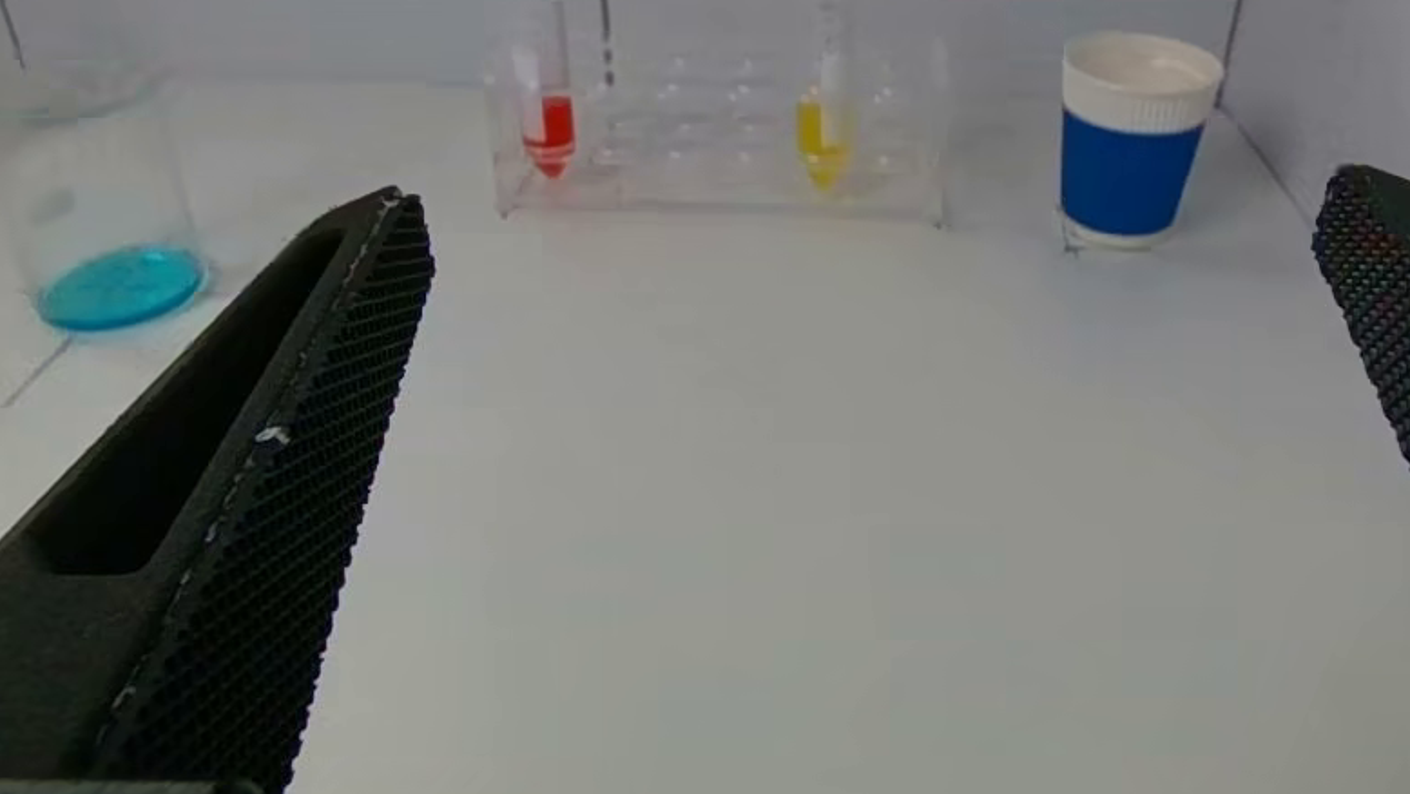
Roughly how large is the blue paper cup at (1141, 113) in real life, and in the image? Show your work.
True size ≈ 10.9 cm
Edge pixels: (1139, 248), (1143, 36)
Apparent size = √((1143 - 1139)² + (248 - 36)²) = 212 px
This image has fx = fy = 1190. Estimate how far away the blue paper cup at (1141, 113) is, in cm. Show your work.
Distance = focal length · true size / apparent size = 1190 · 10.9 / 212 = 61.2 cm
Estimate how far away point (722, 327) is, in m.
0.532
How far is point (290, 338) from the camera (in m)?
0.099
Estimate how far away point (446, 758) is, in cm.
34.2
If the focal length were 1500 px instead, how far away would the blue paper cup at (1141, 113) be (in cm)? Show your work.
Distance = focal length · true size / apparent size = 1500 · 10.9 / 212 = 77.1 cm
